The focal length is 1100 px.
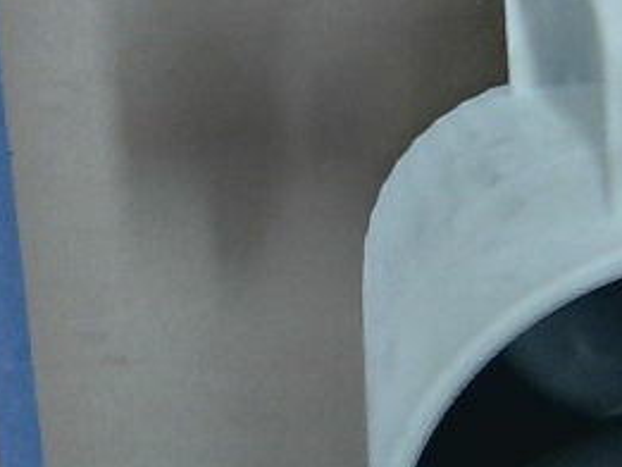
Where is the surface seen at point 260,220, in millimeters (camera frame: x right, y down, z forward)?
(-10, -3, 220)

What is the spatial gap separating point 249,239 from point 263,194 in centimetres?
1.0

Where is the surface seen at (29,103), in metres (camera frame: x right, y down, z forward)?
(-0.054, -0.025, 0.212)

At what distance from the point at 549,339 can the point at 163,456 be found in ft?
0.282

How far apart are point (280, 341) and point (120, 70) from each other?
6.5cm

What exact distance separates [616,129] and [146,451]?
0.146 metres

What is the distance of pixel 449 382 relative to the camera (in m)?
0.125

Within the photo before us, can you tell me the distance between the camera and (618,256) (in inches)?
4.77

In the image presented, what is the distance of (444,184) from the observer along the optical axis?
0.583 ft

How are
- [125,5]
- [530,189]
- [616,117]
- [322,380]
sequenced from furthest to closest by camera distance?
1. [322,380]
2. [125,5]
3. [530,189]
4. [616,117]

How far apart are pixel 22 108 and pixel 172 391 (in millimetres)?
67

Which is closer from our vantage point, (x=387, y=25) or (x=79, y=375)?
(x=387, y=25)

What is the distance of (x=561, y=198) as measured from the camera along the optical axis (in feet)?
0.459

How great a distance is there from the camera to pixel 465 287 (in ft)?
0.449

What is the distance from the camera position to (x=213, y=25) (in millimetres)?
206

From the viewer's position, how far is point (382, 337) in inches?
6.70

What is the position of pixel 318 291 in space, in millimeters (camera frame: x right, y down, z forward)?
(1, 12, 226)

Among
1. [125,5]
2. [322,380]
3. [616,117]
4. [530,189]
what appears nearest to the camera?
[616,117]

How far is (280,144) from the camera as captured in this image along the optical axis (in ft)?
0.704

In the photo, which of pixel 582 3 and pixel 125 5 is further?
pixel 125 5

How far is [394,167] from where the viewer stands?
21.4cm
